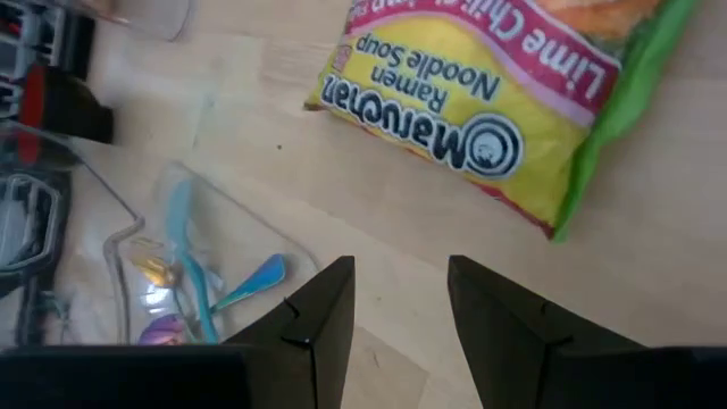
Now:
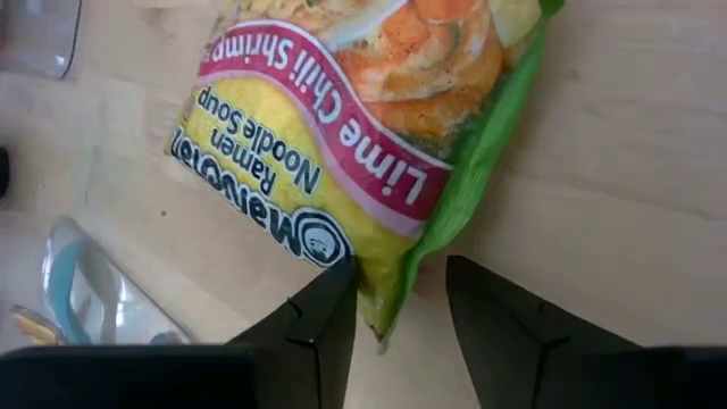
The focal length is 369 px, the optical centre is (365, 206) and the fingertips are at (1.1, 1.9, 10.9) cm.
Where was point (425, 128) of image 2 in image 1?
[607, 29]
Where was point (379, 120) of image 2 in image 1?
[567, 25]
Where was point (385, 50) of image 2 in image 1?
out of view
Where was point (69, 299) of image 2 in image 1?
[185, 224]
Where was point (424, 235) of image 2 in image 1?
[595, 129]
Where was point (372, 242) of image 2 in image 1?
[550, 137]
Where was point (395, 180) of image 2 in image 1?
[578, 75]
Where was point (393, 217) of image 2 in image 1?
[574, 110]
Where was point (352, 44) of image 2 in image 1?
out of view
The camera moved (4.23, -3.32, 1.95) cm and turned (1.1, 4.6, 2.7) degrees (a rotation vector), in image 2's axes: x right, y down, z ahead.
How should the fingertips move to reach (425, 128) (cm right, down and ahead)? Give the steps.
In image 1: (607, 29)
Lens distortion: small
Without the rotation = (607, 29) rotated by (-1.1, -4.6, -2.7) degrees = (557, 36)
Parallax in x = 557 − 425 = 132 px
Pixels from centre = 557 − 365 = 192 px
Depth = (focal length × move right − pixels from centre × move ahead) ÷ parallax = (369 × 4.23 − 192 × 1.95) ÷ 132 = (1560.87 − 374.4) ÷ 132 = 1186.47 ÷ 132 = 9.0 cm
Right of the camera = (x − centre x) × depth ÷ focal length = (425 − 365) × 9.0 ÷ 369 = 1.5 cm
Down from the camera = (y − centre y) × depth ÷ focal length = (128 − 206) × 9.0 ÷ 369 = -1.9 cm
Offset = (right, down, depth) − fingertips = (1.5, -1.9, 9.0) − (1.1, 1.9, 10.9) = (0.4, -3.8, -1.9) cm
Is that point where the fingertips would close? no
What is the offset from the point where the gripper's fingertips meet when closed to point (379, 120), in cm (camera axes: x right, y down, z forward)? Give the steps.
In image 1: (567, 25)
Lens distortion: small
Without the rotation = (567, 25) rotated by (-1.1, -4.6, -2.7) degrees = (520, 32)
Parallax in x = 520 − 379 = 141 px
Pixels from centre = 520 − 365 = 155 px
Depth = (focal length × move right − pixels from centre × move ahead) ÷ parallax = (369 × 4.23 − 155 × 1.95) ÷ 141 = (1560.87 − 302.25) ÷ 141 = 1258.62 ÷ 141 = 8.9 cm
Right of the camera = (x − centre x) × depth ÷ focal length = (379 − 365) × 8.9 ÷ 369 = 0.3 cm
Down from the camera = (y − centre y) × depth ÷ focal length = (120 − 206) × 8.9 ÷ 369 = -2.1 cm
Offset = (right, down, depth) − fingertips = (0.3, -2.1, 8.9) − (1.1, 1.9, 10.9) = (-0.8, -4.0, -2.0) cm
Is that point where the fingertips would close? no
